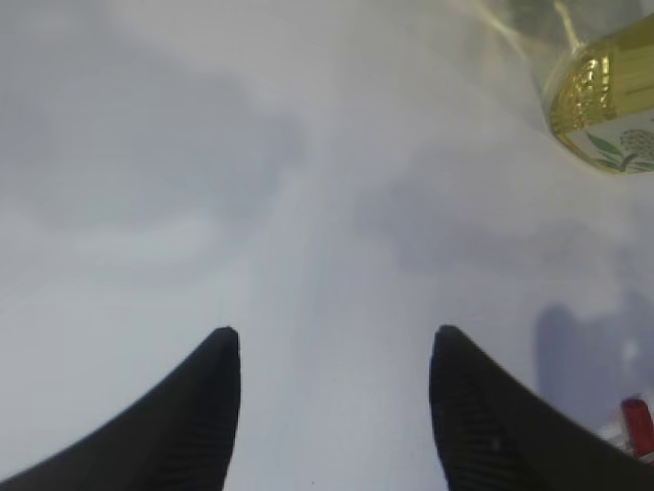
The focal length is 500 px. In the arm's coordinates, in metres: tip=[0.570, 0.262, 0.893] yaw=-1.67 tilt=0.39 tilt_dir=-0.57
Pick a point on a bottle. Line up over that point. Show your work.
Bottle: pixel (602, 96)
Spot straight below the gripper: (286, 289)
Error right in the picture ≈ 0.136 m
Error up in the picture ≈ 0.090 m
Picture right, in the arm's axes = (cos(yaw), sin(yaw)) = (cos(-1.67), sin(-1.67)) = (-0.099, -0.995)
Picture up, in the arm's axes = (-sin(yaw), cos(yaw)) = (0.995, -0.099)
Move = error right × picture right + error up × picture up = 0.136 × (-0.099, -0.995) + 0.090 × (0.995, -0.099) = (0.076, -0.144) m
Target = tip + move = (0.570, 0.262) + (0.076, -0.144) = (0.646, 0.118) m
Distance to move = √(0.076² + (-0.144)²) = 0.163 m
Already lined up (within 0.02 m)? 0.163 ≥ 0.02, so no
